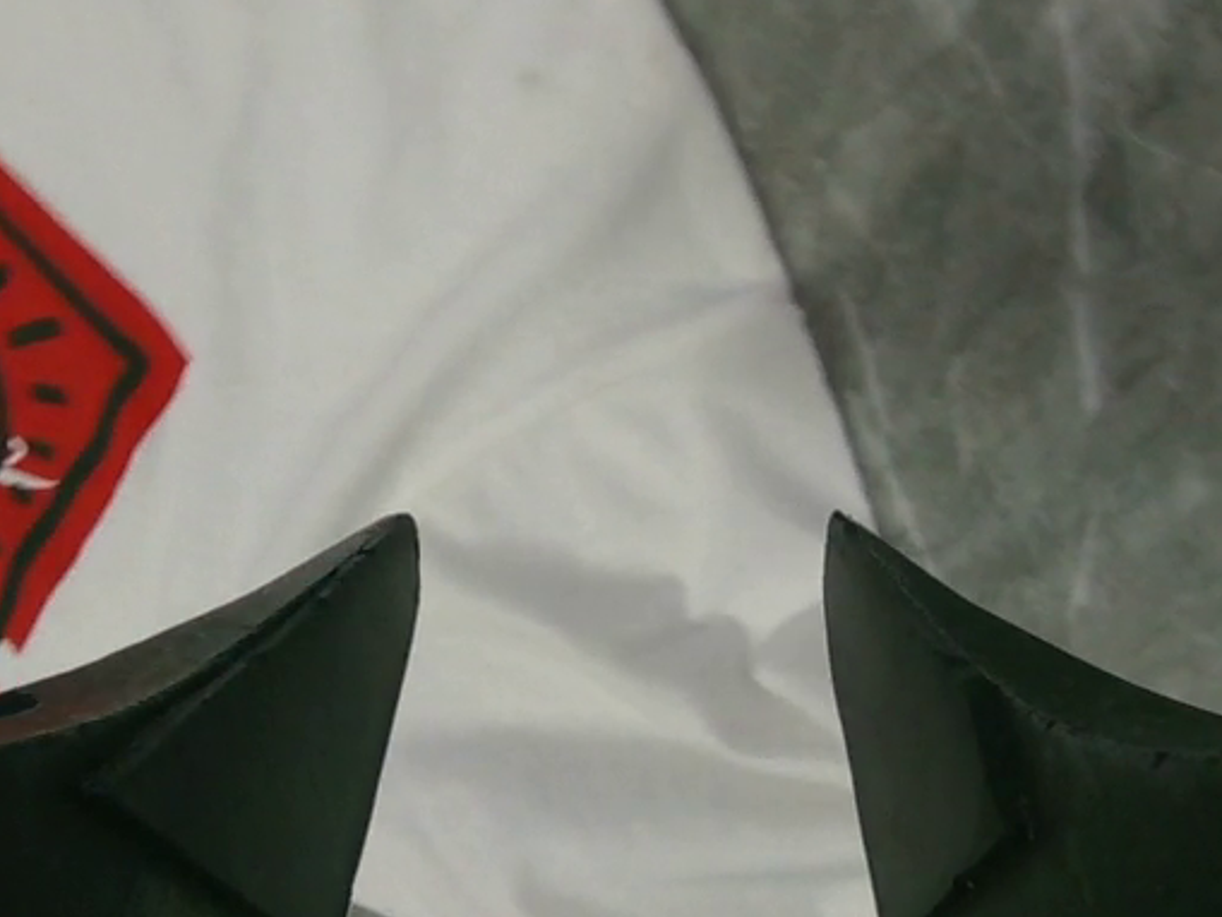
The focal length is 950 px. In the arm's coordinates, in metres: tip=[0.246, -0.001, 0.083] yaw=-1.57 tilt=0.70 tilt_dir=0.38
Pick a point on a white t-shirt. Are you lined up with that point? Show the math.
White t-shirt: at (308, 202)
Where the gripper would land if lowered vertically: (729, 434)
Gap right in the image ≈ -0.109 m
Gap up in the image ≈ 0.053 m
Image right, in the arm's axes = (cos(yaw), sin(yaw)) = (cos(-1.57), sin(-1.57)) = (0.001, -1.000)
Image up, in the arm's axes = (-sin(yaw), cos(yaw)) = (1.000, 0.001)
Move = gap right × image right + gap up × image up = -0.109 × (0.001, -1.000) + 0.053 × (1.000, 0.001) = (0.053, 0.109) m
Target = tip + move = (0.246, -0.001) + (0.053, 0.109) = (0.299, 0.108) m
Length of the move = √(0.053² + 0.109²) = 0.121 m
Lined up (within 0.02 m)? 0.121 ≥ 0.02, so no
